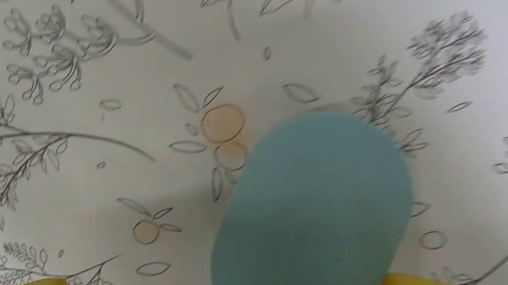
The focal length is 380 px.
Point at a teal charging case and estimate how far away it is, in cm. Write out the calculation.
Position in the image: (313, 225)
Edge pixels: (234, 190), (388, 267)
Size in the image = √((388 − 234)² + (267 − 190)²) = 172 px
Real size ≈ 4.8 cm
Distance from the camera = focal length × real size ÷ size in the image = 380 × 4.8 ÷ 172 = 10.6 cm
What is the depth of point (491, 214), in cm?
10.4
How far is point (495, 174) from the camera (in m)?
0.102
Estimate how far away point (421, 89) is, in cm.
10.3
